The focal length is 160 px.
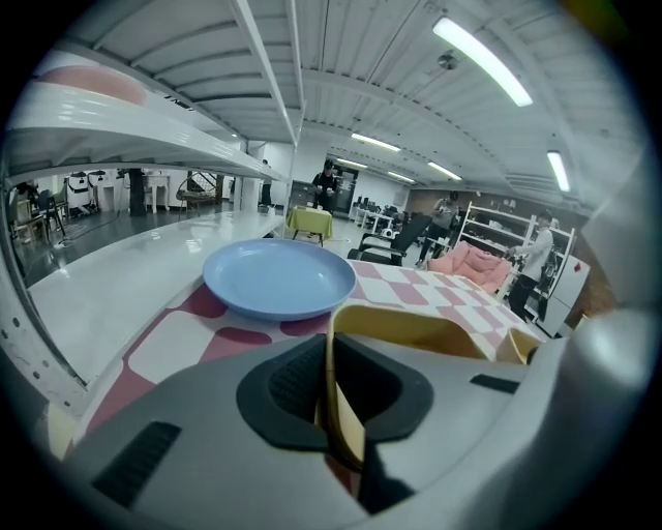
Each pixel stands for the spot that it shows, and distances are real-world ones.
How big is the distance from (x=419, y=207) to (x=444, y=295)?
5.776 meters

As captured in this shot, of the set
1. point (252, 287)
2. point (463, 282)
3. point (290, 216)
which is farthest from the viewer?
point (290, 216)

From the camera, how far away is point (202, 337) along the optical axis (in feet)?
0.419

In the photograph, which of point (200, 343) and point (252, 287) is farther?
point (252, 287)

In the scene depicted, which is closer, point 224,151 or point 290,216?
point 224,151

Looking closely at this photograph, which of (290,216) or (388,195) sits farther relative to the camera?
(388,195)

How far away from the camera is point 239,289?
0.692 ft

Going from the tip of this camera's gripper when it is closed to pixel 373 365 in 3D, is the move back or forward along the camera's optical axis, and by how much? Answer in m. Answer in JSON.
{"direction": "back", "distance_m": 0.041}

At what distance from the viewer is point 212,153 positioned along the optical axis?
1.006 feet

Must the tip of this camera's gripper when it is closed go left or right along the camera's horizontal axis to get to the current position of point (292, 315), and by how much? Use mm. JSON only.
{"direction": "left", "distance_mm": 46}

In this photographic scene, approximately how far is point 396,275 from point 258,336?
13.83 inches

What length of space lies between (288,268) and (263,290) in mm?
85

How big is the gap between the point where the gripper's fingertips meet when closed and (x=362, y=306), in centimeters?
3.7

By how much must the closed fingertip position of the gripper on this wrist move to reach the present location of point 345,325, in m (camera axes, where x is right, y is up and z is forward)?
(0.008, -0.006, 0.026)

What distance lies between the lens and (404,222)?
15.728 ft

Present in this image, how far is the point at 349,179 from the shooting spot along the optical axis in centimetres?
492.2

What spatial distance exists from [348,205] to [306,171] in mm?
1764

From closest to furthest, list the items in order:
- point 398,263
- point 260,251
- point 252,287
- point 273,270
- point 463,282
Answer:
point 252,287 → point 273,270 → point 260,251 → point 463,282 → point 398,263

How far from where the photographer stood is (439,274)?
463mm

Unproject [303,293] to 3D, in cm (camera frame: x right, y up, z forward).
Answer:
(-4.1, -5.2, 24.5)

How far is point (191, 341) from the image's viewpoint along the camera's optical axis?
0.392ft

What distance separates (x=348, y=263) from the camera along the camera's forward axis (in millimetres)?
306

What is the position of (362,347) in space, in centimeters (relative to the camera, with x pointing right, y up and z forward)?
(2.0, -5.2, 8.5)

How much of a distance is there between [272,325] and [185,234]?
0.811m

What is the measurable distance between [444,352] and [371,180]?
18.721 feet

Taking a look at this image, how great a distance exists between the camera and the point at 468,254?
141.1cm

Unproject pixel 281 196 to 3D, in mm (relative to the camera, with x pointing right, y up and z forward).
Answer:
(-1499, 2063, 4658)
